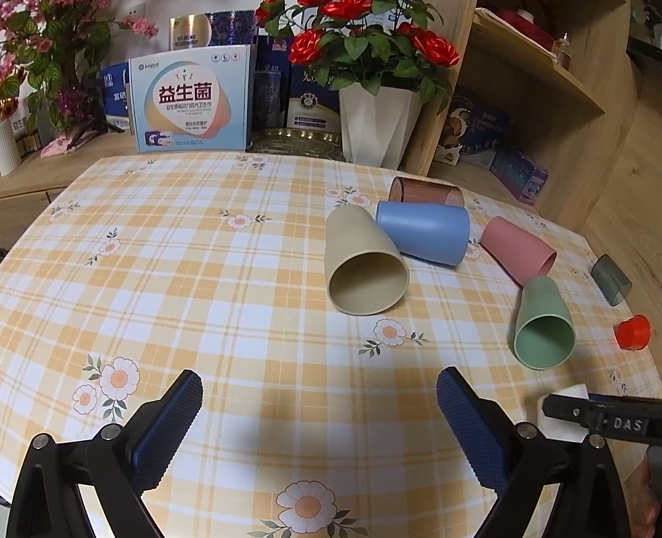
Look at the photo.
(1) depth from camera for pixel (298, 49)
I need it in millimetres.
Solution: Around 378 millimetres.
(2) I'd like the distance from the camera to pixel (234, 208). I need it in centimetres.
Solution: Around 36.7 centimetres.
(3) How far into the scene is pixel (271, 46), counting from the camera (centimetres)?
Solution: Around 52.7 centimetres.
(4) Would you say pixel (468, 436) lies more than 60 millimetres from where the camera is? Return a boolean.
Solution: True
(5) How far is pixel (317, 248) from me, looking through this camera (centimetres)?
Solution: Around 33.0 centimetres.
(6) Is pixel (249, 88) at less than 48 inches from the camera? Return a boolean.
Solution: True
